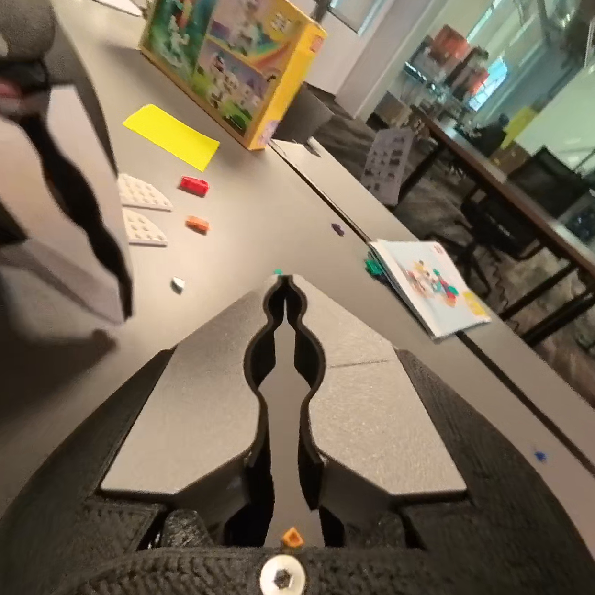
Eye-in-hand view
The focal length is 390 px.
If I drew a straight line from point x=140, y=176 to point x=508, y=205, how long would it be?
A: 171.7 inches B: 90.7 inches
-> B: 90.7 inches
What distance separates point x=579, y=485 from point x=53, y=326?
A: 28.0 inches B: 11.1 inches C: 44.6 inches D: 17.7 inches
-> D: 17.7 inches
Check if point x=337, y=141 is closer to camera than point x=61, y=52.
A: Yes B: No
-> B: No
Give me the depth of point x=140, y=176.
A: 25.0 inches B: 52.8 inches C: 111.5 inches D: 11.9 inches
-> D: 11.9 inches
